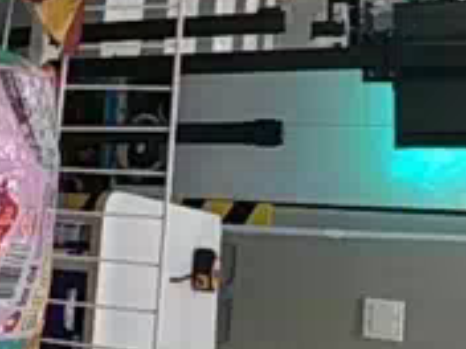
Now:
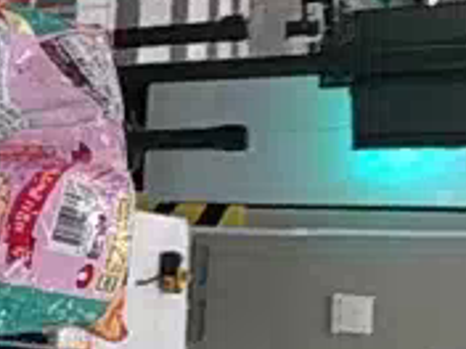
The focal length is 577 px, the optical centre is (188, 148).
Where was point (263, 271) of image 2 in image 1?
[291, 272]
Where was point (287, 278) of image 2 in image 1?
[315, 281]
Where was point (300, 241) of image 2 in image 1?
[330, 243]
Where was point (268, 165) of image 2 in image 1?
[302, 162]
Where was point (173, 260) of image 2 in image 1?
[207, 257]
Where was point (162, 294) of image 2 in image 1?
[195, 292]
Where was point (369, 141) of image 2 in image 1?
[412, 139]
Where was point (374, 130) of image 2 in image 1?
[418, 128]
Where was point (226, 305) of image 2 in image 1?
[251, 306]
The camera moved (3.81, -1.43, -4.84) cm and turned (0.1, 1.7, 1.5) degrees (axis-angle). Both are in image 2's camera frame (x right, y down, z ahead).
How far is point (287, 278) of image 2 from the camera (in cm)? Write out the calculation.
Match in image 1: (315, 281)
Lens distortion: small
Corrected for the turn = (315, 281) rotated by (-0.1, -1.7, -1.5) degrees = (301, 278)
Shift in x = 301 − 287 = 14 px
Pixels from centre = 301 − 188 = 113 px
Depth = (focal length × move right − pixels from centre × move ahead) ÷ shift = (577 × 3.81 − 113 × (-4.84)) ÷ 14 = (2198.37 − (-546.92)) ÷ 14 = 2745.29 ÷ 14 = 196.1 cm
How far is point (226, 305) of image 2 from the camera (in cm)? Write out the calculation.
Match in image 1: (251, 306)
Lens distortion: small
Corrected for the turn = (251, 306) rotated by (-0.1, -1.7, -1.5) degrees = (238, 305)
Shift in x = 238 − 226 = 12 px
Pixels from centre = 238 − 188 = 50 px
Depth = (focal length × move right − pixels from centre × move ahead) ÷ shift = (577 × 3.81 − 50 × (-4.84)) ÷ 12 = (2198.37 − (-242)) ÷ 12 = 2440.37 ÷ 12 = 203.4 cm
